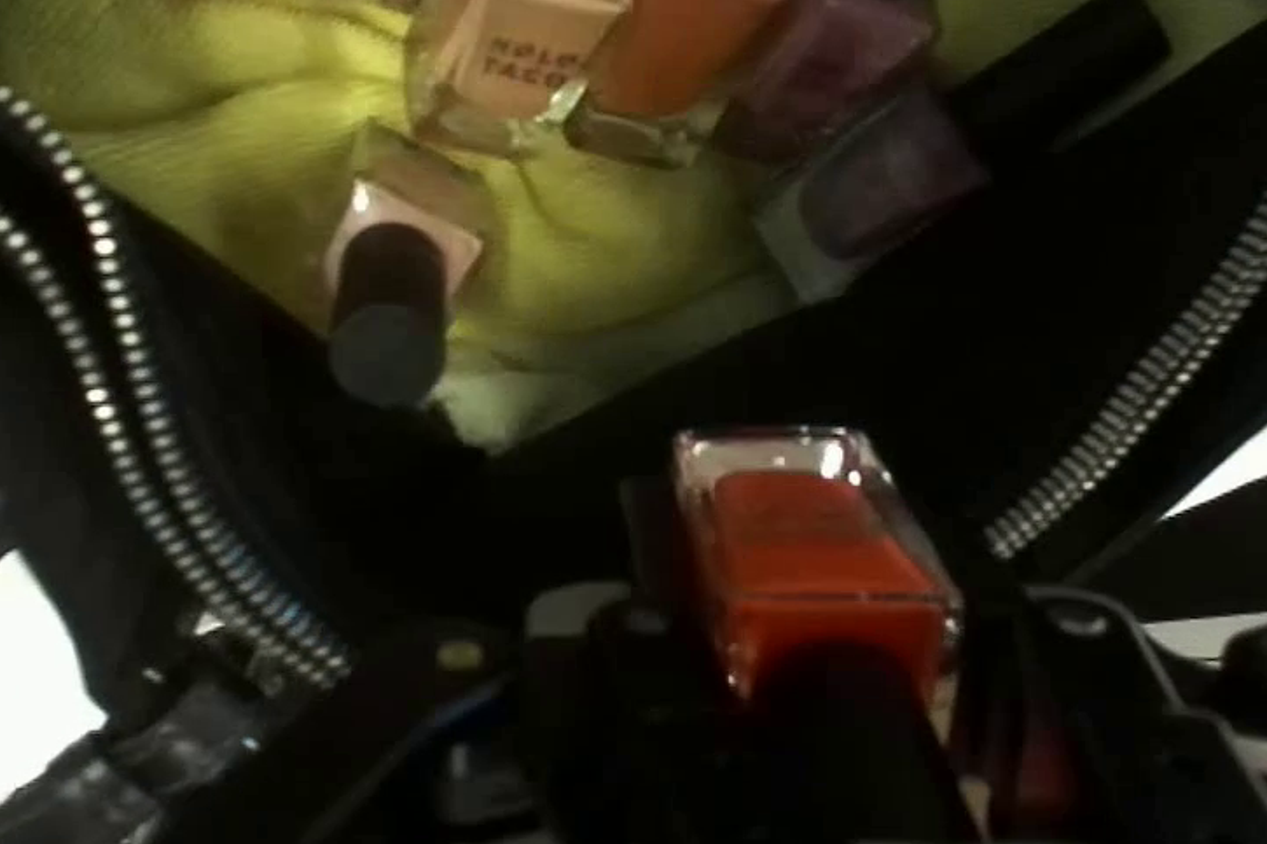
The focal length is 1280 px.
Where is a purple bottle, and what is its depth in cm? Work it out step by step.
Pixel: (914, 170)
Edges: (769, 250), (1147, 9)
Size in pixels = √((1147 − 769)² + (250 − 9)²) = 448 px
True size ≈ 7.9 cm
Depth = focal length × true size ÷ size in pixels = 1280 × 7.9 ÷ 448 = 22.6 cm
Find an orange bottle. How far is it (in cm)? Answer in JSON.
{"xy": [694, 2], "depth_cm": 21.9}
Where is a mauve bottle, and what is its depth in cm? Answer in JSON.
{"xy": [846, 9], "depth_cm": 22.2}
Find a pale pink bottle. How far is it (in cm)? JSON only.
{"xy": [402, 238], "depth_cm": 21.5}
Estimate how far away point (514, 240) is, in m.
0.247
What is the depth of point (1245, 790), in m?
0.094
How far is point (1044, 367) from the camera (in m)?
0.194
